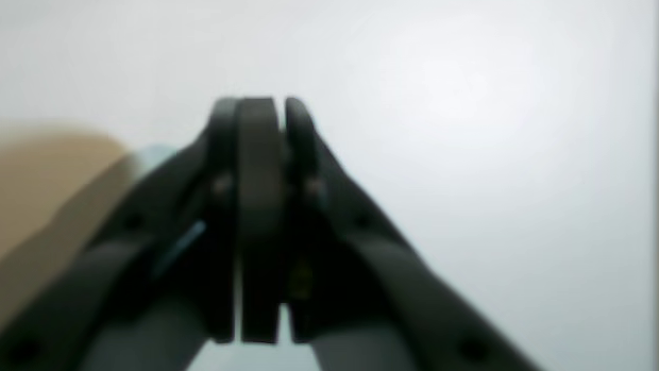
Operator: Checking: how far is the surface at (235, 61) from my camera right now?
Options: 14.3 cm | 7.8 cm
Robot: 14.3 cm
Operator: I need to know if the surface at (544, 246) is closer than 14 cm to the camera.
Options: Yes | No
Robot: No
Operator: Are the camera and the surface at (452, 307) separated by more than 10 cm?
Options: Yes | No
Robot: No
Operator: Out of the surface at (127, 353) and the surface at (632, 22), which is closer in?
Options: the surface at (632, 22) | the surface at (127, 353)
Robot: the surface at (127, 353)
